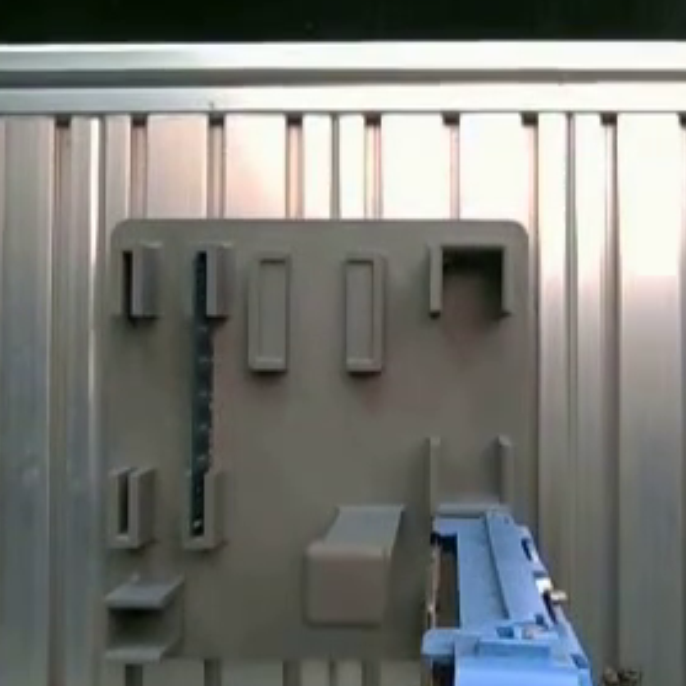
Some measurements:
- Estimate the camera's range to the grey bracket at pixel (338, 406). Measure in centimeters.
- 47.6 centimeters.
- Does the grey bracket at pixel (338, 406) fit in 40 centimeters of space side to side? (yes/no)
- Yes.
